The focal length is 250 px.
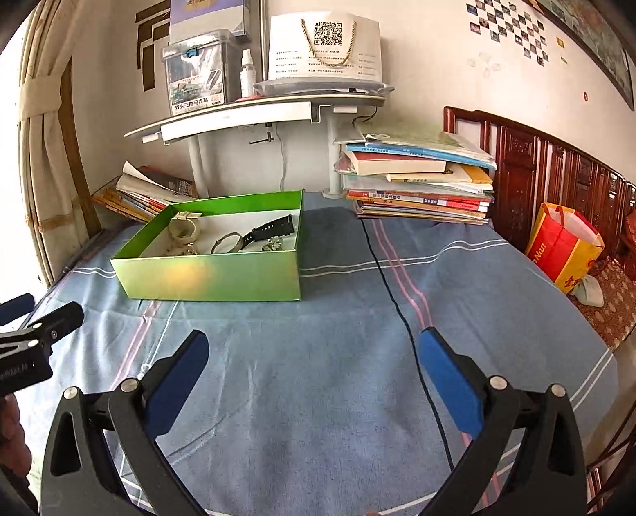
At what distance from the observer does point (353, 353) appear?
23.8 cm

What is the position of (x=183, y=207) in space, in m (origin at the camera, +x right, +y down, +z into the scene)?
(-0.264, -0.099, 0.436)

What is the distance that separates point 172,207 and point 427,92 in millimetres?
683

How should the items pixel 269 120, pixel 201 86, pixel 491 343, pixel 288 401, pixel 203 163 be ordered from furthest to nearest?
pixel 203 163 > pixel 201 86 > pixel 269 120 > pixel 491 343 > pixel 288 401

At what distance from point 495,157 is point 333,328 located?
752mm

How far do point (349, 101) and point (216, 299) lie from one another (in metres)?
0.338

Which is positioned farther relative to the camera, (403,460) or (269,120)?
(269,120)

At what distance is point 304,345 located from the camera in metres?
0.250

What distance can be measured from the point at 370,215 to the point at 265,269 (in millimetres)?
276

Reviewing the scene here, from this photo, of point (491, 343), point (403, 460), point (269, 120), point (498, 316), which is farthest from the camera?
point (269, 120)

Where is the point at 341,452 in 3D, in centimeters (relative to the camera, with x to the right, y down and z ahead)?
(1.9, 15.3, 15.4)

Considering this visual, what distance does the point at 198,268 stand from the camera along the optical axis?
0.896 ft

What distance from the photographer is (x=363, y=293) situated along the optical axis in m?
0.312

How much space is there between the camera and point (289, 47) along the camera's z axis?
14.78 inches

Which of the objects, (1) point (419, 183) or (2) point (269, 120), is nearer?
(2) point (269, 120)

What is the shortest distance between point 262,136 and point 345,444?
0.649 m

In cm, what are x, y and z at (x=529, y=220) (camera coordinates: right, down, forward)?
(79.6, -14.0, 68.8)

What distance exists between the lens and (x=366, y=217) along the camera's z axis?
476mm

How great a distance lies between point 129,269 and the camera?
27.4 centimetres

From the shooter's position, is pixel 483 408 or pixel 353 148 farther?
pixel 353 148

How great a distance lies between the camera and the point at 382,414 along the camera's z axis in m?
0.180

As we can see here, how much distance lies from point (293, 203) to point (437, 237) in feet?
0.866

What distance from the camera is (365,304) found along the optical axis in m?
0.295
